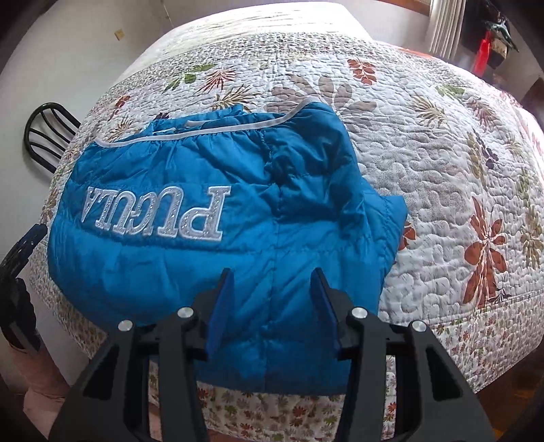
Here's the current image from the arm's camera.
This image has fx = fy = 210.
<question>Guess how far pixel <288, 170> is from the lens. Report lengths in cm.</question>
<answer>17.4 centimeters.</answer>
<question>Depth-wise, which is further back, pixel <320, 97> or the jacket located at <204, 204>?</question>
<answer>Pixel <320, 97>.</answer>
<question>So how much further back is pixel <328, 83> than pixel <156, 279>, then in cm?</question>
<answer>13.7 centimeters.</answer>
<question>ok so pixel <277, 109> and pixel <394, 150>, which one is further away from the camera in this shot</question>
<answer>Pixel <277, 109>.</answer>
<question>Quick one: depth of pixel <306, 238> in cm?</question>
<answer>15.3 centimeters.</answer>
